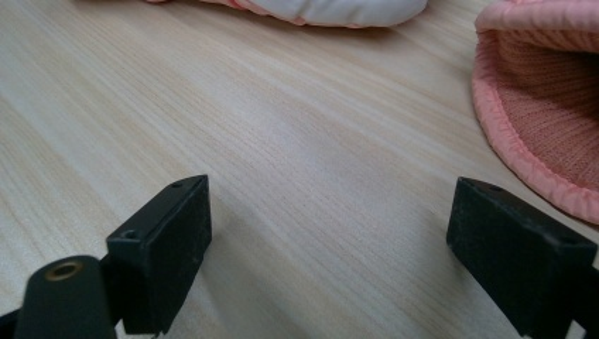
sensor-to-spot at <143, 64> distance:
144 millimeters
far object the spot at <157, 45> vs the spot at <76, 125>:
The spot at <157, 45>
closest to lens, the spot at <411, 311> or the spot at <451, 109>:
The spot at <411, 311>
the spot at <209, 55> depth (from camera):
146 millimeters
